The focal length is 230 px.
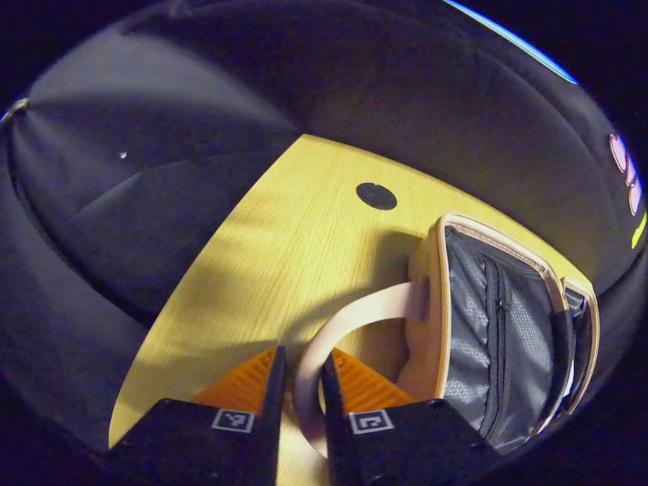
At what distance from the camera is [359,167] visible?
0.329 metres

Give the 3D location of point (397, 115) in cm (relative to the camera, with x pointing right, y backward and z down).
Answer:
(10.6, -26.3, -20.1)

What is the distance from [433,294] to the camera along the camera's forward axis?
0.453 feet

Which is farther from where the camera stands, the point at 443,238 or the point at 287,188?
the point at 287,188

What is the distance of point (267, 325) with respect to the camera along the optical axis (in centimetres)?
15.8

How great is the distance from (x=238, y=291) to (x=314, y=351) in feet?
0.278

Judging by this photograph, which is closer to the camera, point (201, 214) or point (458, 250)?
point (458, 250)

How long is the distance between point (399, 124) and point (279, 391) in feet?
1.177

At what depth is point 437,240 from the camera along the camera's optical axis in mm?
163

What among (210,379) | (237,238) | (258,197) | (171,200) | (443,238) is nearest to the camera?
(210,379)

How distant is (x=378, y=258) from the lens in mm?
227

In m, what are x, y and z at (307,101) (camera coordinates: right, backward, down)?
(-0.019, -0.275, -0.235)

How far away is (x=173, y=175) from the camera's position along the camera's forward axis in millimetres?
296

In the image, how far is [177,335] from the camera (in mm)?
131

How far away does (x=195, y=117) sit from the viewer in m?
0.246

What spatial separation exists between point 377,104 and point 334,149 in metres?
0.118

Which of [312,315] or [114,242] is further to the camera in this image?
[114,242]

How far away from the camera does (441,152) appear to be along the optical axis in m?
0.303

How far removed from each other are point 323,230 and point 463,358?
7.21 inches

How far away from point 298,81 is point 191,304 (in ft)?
1.061

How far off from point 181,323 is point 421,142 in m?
0.387

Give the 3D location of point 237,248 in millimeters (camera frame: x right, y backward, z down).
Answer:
(-76, -194, 5)

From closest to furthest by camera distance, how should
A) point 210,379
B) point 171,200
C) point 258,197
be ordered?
point 210,379 → point 258,197 → point 171,200
